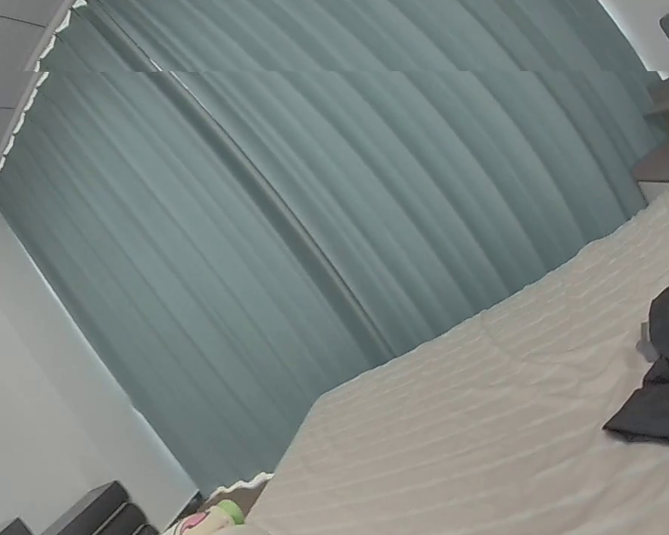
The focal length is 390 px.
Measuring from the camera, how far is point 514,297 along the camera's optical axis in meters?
1.436

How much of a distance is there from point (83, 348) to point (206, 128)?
5.515 feet

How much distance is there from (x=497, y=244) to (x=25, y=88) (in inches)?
110.00

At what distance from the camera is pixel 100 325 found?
225.0cm

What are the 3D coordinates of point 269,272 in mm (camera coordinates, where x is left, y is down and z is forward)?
(311, 23, 1942)

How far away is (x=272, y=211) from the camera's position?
1871 mm

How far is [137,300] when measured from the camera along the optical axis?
2.141 meters

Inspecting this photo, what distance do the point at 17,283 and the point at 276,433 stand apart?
2.020 m

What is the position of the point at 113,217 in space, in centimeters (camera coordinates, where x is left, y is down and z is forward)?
(125.1, -33.7, 205.9)

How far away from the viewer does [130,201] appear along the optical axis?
2012mm

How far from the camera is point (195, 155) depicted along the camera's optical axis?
1.888 m

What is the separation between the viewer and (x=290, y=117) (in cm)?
177.2

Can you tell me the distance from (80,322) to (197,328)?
3.215 feet

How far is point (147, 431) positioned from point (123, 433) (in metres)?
0.201

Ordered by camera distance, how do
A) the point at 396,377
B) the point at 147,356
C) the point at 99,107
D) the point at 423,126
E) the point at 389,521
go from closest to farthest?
the point at 389,521 < the point at 396,377 < the point at 423,126 < the point at 99,107 < the point at 147,356

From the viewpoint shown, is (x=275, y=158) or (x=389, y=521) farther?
(x=275, y=158)

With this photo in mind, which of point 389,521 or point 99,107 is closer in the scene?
point 389,521

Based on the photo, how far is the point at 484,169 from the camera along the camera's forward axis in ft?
5.472

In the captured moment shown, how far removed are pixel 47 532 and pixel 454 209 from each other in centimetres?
269.4

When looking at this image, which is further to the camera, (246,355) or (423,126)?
(246,355)

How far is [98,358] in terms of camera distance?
2297mm

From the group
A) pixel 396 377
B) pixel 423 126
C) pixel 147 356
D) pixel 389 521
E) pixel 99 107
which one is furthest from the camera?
pixel 147 356

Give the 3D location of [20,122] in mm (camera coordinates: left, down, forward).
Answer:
(2003, -1123, 2065)
